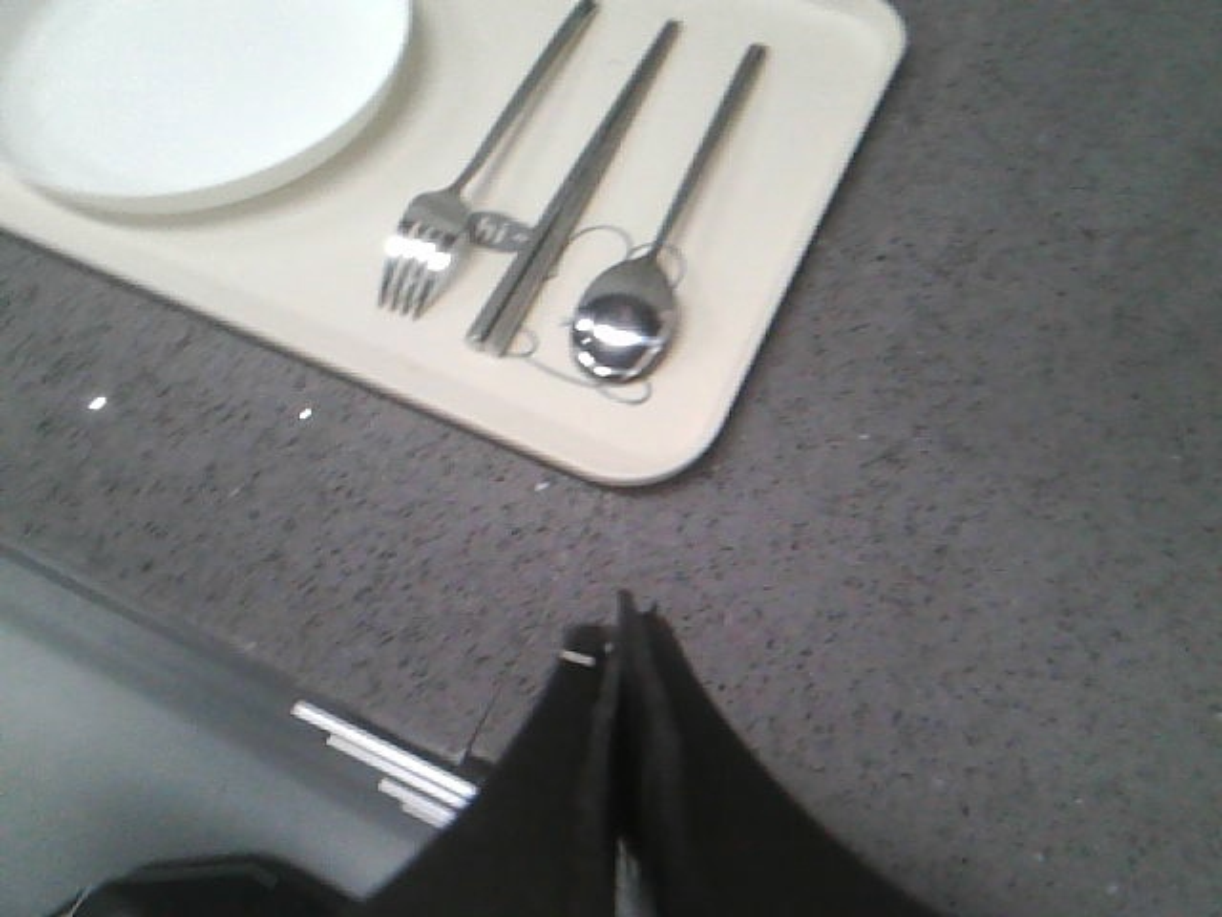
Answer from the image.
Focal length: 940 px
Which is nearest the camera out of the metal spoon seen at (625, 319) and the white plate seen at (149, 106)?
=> metal spoon
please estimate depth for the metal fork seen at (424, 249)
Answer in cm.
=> 36.4
